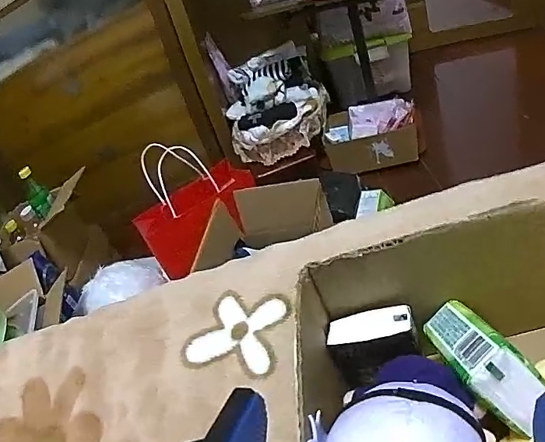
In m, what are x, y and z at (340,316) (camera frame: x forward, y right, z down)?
(0.267, 0.038, 0.054)

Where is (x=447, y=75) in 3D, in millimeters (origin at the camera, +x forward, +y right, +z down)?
(1670, 628, -561)

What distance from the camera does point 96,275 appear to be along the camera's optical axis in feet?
3.113

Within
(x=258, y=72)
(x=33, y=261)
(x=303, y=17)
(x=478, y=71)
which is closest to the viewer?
(x=33, y=261)

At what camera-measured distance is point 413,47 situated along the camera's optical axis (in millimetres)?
1870

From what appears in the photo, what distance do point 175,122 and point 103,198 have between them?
1.128ft

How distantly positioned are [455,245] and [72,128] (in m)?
1.353

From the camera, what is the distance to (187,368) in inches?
14.56

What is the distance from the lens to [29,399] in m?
0.406

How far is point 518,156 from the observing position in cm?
117.7

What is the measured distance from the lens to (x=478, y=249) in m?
0.232

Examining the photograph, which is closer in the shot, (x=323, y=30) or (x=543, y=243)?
(x=543, y=243)

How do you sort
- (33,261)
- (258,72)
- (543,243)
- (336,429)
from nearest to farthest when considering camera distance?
(336,429), (543,243), (33,261), (258,72)

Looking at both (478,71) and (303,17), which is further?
(478,71)

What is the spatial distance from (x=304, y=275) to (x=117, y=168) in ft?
4.272

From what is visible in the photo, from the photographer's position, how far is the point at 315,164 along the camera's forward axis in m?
1.244

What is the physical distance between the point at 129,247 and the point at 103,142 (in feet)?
1.046

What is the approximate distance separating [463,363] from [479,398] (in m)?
0.018

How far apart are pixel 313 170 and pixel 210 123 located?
0.318 m

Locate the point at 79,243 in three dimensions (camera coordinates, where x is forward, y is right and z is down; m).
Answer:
(1.122, -0.484, 0.044)

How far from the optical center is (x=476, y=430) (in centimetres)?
16.8

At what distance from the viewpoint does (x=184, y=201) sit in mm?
910

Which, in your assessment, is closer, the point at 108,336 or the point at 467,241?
the point at 467,241
